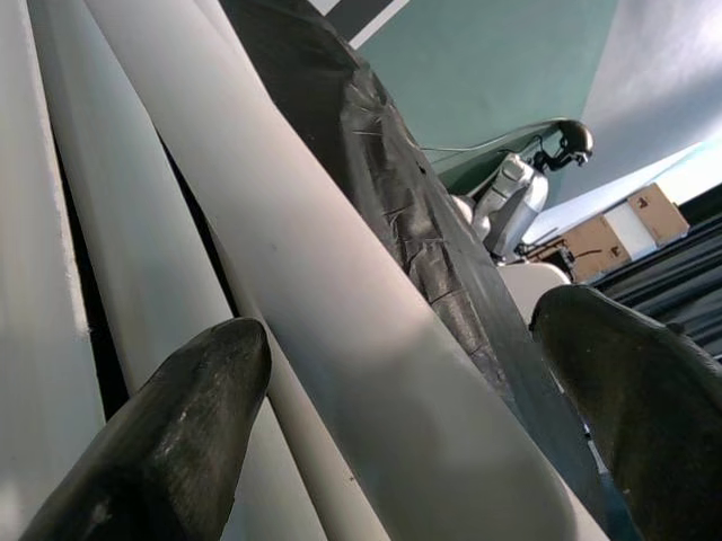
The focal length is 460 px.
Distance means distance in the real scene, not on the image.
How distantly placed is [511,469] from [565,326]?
1.17 inches

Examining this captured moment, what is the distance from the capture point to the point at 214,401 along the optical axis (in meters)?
0.073

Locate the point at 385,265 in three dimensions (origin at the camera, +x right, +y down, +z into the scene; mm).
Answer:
(4, -2, 104)

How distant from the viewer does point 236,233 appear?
0.112 meters

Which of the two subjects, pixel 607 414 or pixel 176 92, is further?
pixel 176 92

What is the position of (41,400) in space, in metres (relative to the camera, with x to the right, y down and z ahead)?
(-0.072, 0.028, 0.101)

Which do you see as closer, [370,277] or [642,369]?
[642,369]

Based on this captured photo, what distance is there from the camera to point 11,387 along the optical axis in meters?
0.102

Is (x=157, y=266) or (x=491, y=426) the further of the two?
(x=157, y=266)

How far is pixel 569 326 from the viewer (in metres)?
0.092

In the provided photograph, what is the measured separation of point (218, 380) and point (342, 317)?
3.1 centimetres

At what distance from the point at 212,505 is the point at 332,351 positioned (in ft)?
0.117

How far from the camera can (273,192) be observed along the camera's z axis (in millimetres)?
111

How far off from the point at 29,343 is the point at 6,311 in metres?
0.011

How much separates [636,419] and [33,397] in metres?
0.119

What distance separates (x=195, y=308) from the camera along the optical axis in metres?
0.125

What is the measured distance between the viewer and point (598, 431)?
0.080m

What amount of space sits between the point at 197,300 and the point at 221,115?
0.165 ft

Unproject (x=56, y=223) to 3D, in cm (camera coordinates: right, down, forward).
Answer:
(-8.3, -1.3, 12.3)

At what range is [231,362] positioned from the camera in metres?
0.081

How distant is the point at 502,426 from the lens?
0.090 meters
